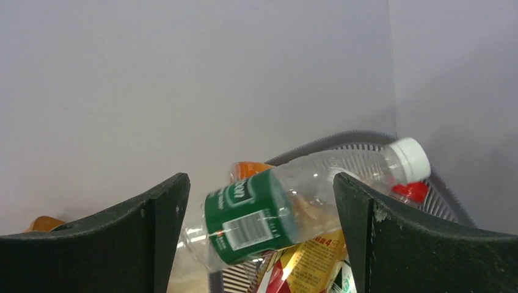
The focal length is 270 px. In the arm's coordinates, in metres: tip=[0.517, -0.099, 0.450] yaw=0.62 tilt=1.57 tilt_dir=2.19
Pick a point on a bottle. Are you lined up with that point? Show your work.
Bottle: pixel (272, 210)
Where the gripper would land if it went straight down: (315, 239)
Error right in the image: about -0.005 m
Error up in the image: about -0.007 m, after correcting for the viewing angle (in raw pixels, the point is above the landing spot)
Image right, in the arm's axes = (cos(yaw), sin(yaw)) = (cos(0.62), sin(0.62)) = (0.814, 0.581)
Image up, in the arm's axes = (-sin(yaw), cos(yaw)) = (-0.581, 0.814)
Move = error right * image right + error up * image up = -0.005 * (0.814, 0.581) + (-0.007) * (-0.581, 0.814) = (0.000, -0.009) m
Target = tip + move = (0.517, -0.099) + (0.000, -0.009) = (0.517, -0.108) m
Distance to move = sqrt(0.000^2 + (-0.009)^2) = 0.009 m
Lined up (within 0.02 m)? 0.009 < 0.02, so yes
